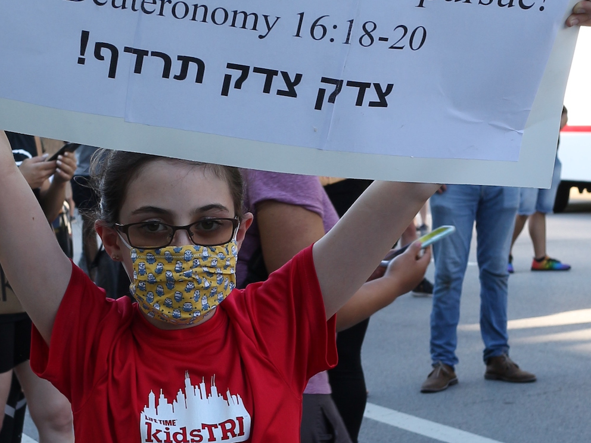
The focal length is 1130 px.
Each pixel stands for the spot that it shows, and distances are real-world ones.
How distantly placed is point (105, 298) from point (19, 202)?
264 millimetres

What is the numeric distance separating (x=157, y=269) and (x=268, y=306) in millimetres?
277

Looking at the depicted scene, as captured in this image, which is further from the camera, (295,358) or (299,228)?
(299,228)

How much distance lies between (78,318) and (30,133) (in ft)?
1.43

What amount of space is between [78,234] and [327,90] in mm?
14156

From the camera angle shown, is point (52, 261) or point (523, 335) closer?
point (52, 261)

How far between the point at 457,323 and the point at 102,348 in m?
5.82

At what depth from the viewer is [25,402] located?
528cm

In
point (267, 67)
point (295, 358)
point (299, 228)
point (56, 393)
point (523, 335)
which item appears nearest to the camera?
point (267, 67)

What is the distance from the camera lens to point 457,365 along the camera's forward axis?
25.3ft

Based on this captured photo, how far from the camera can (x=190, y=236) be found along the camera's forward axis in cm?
204

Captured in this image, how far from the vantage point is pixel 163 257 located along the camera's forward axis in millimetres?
2001

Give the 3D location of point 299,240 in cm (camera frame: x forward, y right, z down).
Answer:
(289, 1, 5)

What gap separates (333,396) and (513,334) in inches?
205

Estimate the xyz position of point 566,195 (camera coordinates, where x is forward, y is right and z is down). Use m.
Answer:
(17.83, 4.17, -0.40)

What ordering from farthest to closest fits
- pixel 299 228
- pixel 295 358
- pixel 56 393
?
pixel 56 393, pixel 299 228, pixel 295 358

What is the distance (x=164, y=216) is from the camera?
2.03m

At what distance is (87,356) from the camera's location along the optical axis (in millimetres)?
2069

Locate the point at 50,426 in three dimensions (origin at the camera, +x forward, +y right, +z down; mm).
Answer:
(4505, -986, 826)

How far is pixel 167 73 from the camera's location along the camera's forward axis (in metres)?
1.81

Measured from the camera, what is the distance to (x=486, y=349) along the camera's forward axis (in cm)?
736

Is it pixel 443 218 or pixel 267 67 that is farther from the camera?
pixel 443 218

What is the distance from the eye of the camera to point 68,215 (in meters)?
5.37
